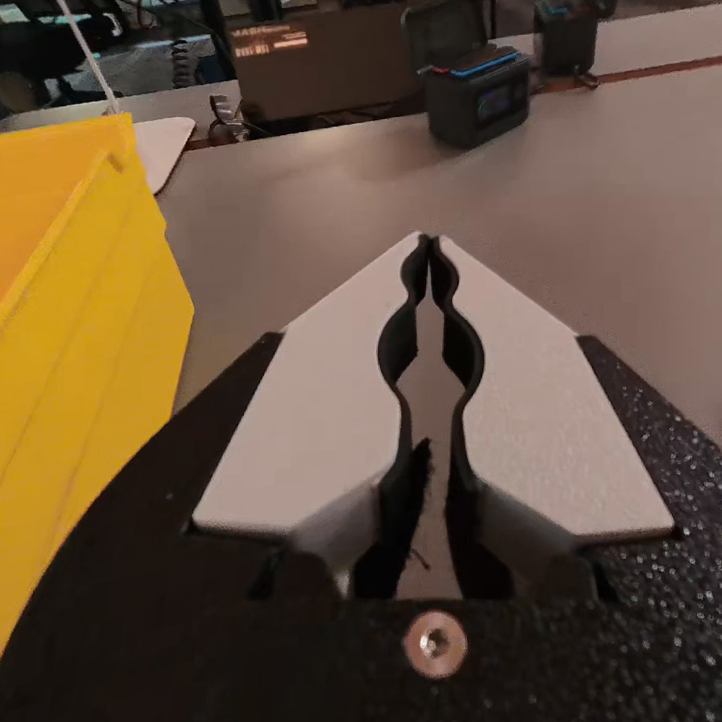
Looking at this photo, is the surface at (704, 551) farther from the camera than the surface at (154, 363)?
No.
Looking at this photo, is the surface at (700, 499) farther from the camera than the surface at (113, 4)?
No.
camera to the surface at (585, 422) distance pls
It's 76 mm away.
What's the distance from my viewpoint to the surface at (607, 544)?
63 mm.
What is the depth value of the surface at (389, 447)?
Somewhere near 77 mm.
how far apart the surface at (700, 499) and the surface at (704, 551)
About 7 mm, straight-line.
